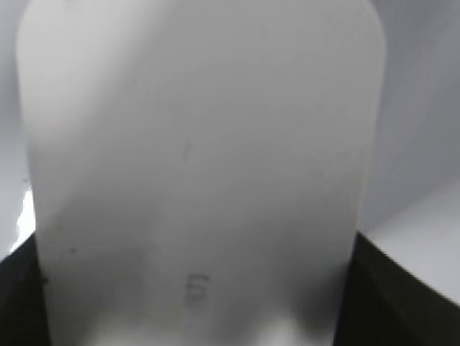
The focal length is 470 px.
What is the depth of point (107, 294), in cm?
9.1
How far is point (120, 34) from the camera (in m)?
0.075
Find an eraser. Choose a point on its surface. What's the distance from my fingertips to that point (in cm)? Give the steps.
Where the fingertips would meet: pixel (191, 243), depth ~ 12.1 cm
Eraser: pixel (194, 173), depth ~ 8.2 cm
Forward = object depth - fingertip depth = 8.2 - 12.1 = -3.9 cm
Right of the fingertips ~ 0.1 cm
Down from the fingertips ~ -2.0 cm
Total distance = sqrt(forward**2 + right**2 + down**2) = sqrt((-3.9)**2 + 0.1**2 + (-2.0)**2) = 4.4 cm
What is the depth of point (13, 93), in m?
0.115
